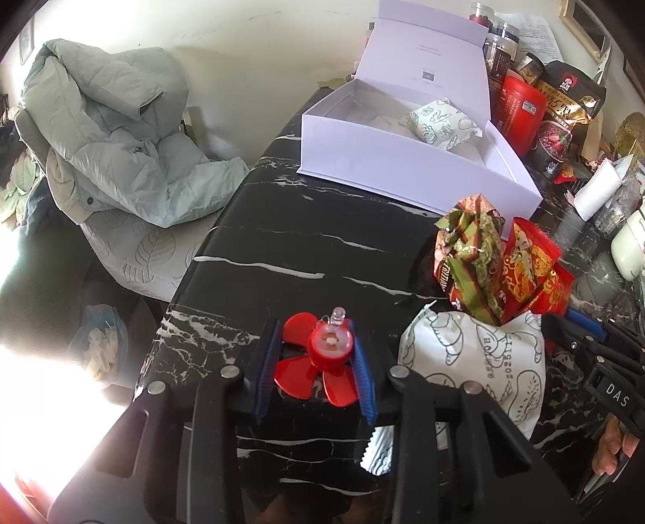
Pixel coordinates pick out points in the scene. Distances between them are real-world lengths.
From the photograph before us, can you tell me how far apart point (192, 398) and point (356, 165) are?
0.646 feet

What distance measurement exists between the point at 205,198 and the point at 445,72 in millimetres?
577

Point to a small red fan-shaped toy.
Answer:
[329, 346]

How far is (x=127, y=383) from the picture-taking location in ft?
1.99

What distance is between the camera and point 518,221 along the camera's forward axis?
15.1 cm

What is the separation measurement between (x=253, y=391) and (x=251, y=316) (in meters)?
0.07

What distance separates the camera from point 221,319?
0.14 meters

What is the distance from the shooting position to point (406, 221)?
19.2 centimetres

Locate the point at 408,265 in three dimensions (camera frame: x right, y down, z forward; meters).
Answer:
(0.066, 0.005, 0.165)

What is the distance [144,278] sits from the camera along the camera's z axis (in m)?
0.47

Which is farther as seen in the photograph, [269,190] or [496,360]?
[269,190]

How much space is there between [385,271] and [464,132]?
231mm

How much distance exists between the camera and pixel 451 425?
0.195ft

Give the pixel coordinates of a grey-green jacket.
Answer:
[113,129]

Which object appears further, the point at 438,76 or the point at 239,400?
the point at 438,76

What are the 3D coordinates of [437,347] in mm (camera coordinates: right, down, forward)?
(52, 38, 91)

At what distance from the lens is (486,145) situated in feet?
0.89

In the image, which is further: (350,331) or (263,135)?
(263,135)

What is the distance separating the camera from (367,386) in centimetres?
7.4
